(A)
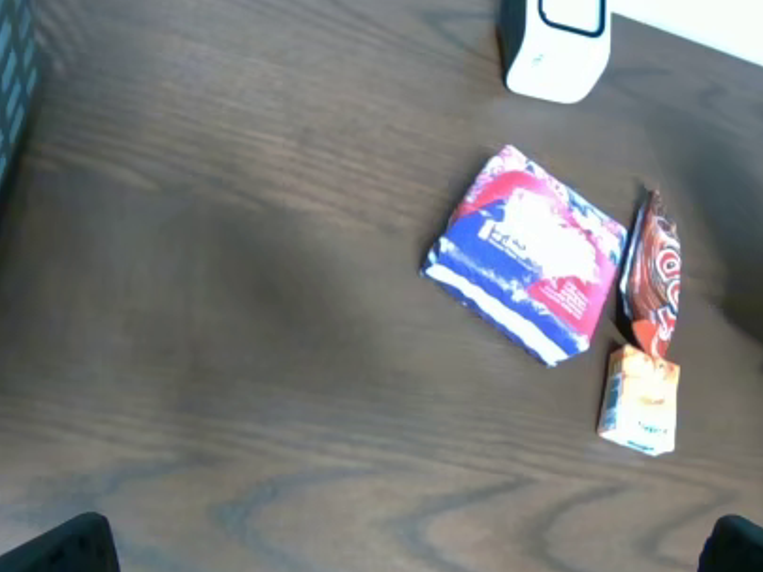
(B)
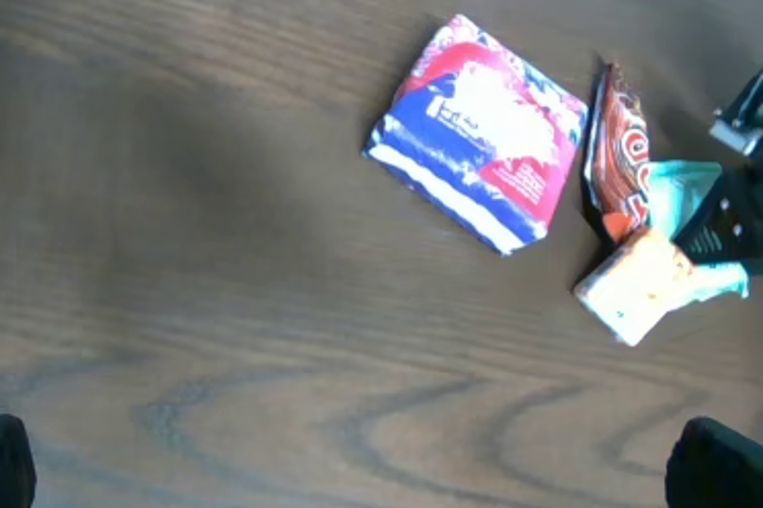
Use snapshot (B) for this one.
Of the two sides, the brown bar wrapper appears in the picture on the right.
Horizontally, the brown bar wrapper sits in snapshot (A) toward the right.
